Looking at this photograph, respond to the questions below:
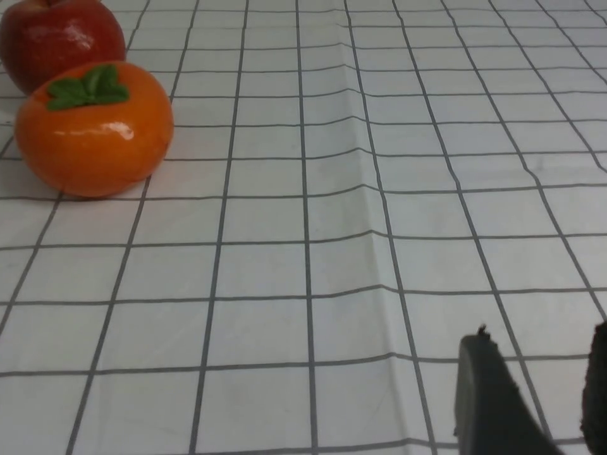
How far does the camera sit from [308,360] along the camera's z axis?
0.831 ft

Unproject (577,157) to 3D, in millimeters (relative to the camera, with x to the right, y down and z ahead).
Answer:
(176, -45, 367)

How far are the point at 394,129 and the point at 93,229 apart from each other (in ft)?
0.672

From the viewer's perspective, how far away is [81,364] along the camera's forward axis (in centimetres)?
25.4

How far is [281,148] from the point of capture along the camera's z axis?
0.378 m

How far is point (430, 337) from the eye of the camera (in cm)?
26.2

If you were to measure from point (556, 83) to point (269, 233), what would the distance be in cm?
27.0

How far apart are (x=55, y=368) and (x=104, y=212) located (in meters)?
0.104

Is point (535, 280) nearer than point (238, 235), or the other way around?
point (535, 280)

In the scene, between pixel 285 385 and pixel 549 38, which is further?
pixel 549 38

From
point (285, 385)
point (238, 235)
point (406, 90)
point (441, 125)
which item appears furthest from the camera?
point (406, 90)

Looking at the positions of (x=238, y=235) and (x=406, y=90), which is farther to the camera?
(x=406, y=90)

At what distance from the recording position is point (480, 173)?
0.355m

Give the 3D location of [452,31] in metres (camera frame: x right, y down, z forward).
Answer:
(0.132, -0.173, 0.510)

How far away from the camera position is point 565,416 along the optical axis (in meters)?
0.232

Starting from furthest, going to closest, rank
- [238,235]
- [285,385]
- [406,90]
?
1. [406,90]
2. [238,235]
3. [285,385]

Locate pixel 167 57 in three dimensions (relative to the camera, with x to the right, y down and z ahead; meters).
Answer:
(-0.111, -0.140, 0.478)

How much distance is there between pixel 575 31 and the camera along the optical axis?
0.507 metres

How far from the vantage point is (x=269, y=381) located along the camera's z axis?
246 millimetres

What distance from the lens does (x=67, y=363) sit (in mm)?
254

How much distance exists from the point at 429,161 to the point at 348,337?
0.151 m

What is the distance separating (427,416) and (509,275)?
96 millimetres
